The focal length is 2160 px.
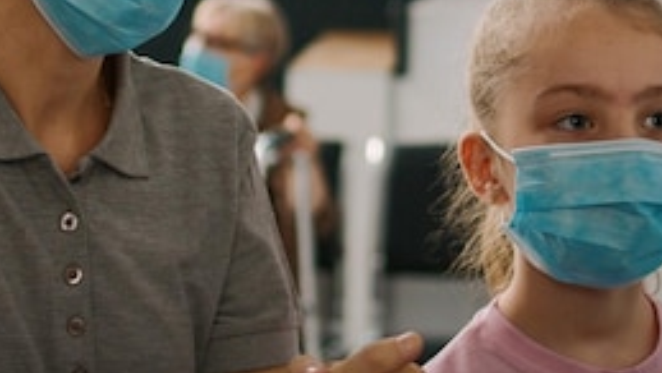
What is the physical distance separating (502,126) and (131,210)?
0.51 meters

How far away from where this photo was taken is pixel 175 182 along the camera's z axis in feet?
5.18

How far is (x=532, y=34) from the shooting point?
196cm

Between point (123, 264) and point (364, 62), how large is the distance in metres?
4.98

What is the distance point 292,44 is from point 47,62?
5.43 m

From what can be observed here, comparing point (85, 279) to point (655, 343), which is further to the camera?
point (655, 343)

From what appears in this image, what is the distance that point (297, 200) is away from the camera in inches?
180

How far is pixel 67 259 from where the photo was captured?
151 centimetres

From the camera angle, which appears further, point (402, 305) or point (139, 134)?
point (402, 305)

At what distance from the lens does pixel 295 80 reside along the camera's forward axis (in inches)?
248

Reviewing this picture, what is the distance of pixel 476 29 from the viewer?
2100 mm

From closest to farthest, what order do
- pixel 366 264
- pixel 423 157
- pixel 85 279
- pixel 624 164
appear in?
pixel 85 279, pixel 624 164, pixel 423 157, pixel 366 264

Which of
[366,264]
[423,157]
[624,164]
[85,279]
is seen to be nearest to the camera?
[85,279]

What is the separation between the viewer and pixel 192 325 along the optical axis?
1.58 m

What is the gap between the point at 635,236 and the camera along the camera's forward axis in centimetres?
187

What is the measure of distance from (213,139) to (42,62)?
5.6 inches

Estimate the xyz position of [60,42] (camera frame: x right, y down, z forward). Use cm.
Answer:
(-20, -11, 161)

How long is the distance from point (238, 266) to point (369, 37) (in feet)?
17.9

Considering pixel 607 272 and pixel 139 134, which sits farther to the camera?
pixel 607 272

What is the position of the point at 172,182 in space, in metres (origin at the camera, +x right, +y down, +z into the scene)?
(-0.12, 0.00, 1.58)

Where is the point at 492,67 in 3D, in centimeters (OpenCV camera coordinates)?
(15, -11, 200)

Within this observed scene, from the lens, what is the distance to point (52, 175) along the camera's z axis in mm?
1525

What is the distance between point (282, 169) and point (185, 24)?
91.4 inches
